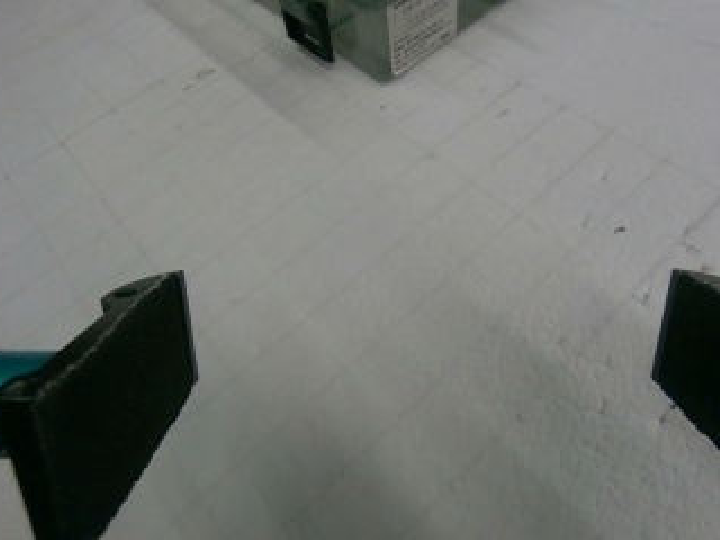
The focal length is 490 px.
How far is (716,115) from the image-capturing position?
16.1 cm

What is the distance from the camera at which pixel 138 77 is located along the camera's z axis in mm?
218

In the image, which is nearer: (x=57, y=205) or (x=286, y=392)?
(x=286, y=392)

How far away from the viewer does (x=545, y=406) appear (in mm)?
122

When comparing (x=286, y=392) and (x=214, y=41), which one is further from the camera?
(x=214, y=41)

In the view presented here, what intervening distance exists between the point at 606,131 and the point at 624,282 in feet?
0.193

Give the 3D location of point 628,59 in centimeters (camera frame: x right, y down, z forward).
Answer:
(10.1, -7.9, 18.1)

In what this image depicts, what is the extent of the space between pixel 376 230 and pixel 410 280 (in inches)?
0.84

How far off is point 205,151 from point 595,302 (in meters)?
0.145

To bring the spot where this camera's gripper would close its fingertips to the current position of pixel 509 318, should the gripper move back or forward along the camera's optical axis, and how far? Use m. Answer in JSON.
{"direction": "forward", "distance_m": 0.023}

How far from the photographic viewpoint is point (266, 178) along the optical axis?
6.89 inches

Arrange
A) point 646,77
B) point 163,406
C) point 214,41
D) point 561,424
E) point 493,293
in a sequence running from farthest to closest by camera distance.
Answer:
1. point 214,41
2. point 646,77
3. point 493,293
4. point 561,424
5. point 163,406

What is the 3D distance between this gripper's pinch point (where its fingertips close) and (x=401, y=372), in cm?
2.9

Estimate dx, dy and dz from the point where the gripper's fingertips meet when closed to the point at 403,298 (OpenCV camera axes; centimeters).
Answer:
(0.2, 0.2, 3.1)

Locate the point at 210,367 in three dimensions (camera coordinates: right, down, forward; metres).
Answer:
(-0.043, 0.028, 0.141)

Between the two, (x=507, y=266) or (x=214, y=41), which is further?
(x=214, y=41)

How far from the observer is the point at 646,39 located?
185 millimetres

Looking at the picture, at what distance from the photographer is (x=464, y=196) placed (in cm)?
15.9

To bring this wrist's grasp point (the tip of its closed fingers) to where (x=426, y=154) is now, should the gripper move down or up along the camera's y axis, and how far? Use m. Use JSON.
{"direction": "up", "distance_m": 0.047}

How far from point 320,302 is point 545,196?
0.078m

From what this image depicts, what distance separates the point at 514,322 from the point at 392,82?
0.110 meters

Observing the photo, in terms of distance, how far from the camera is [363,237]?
0.156 meters

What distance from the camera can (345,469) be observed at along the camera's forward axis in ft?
0.397

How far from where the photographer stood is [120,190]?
0.600 feet

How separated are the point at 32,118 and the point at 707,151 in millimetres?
263

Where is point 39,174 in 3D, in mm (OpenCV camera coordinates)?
(-126, -38, 194)

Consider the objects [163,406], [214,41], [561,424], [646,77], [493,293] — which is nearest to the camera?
[163,406]
